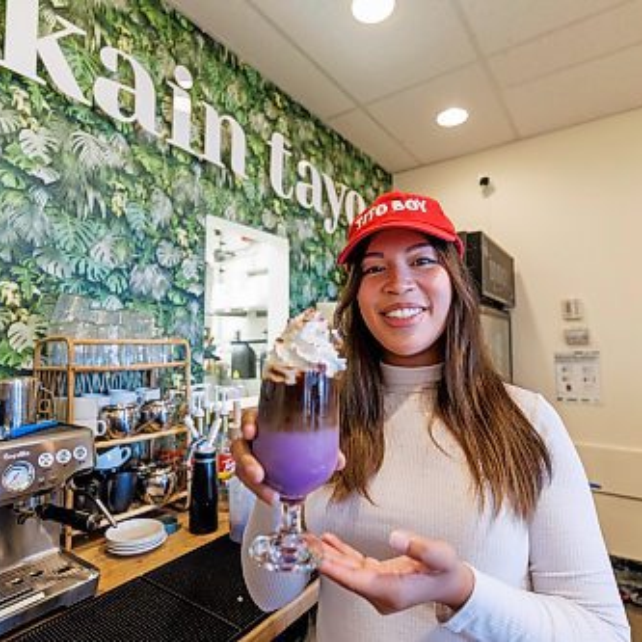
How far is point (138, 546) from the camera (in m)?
1.260
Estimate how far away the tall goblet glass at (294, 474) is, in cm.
70.9
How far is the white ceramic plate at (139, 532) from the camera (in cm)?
134.7
